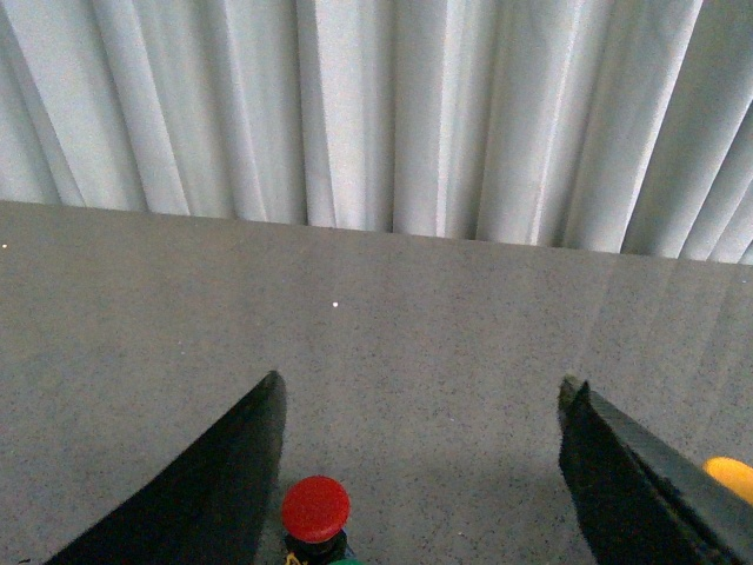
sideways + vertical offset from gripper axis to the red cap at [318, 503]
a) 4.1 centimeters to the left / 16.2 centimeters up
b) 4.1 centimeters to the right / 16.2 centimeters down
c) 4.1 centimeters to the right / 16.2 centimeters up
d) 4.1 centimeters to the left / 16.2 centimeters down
d
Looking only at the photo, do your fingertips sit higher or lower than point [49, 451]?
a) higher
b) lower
a
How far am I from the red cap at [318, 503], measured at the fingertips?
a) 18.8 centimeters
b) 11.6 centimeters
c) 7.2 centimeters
a
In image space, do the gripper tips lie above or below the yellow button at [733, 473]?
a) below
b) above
b
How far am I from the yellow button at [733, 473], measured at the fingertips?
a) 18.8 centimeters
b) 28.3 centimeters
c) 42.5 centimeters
b
